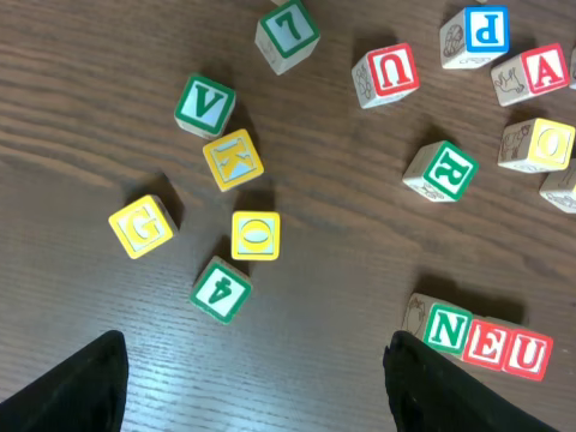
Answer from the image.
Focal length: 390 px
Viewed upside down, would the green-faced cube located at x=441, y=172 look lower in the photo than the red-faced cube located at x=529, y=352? Yes.
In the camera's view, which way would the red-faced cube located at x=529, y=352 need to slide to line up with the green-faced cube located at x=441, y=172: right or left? Left.
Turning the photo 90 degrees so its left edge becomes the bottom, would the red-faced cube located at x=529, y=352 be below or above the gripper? Above.
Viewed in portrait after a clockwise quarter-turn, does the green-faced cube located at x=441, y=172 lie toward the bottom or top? Bottom.
